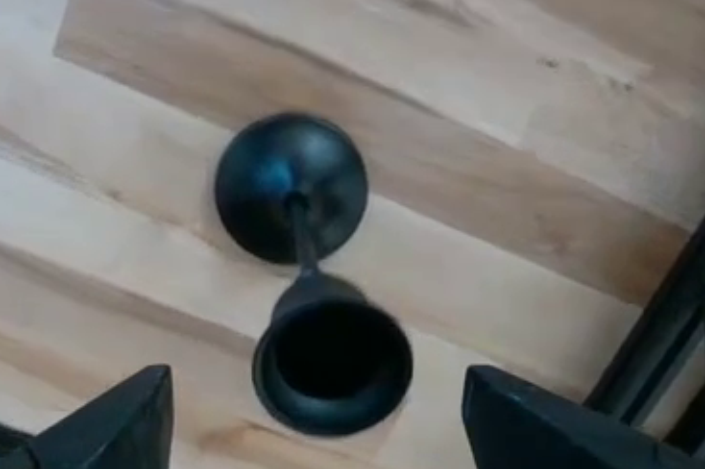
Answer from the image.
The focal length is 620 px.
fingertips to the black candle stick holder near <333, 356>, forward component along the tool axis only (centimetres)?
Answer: Looks like 2.4 cm.
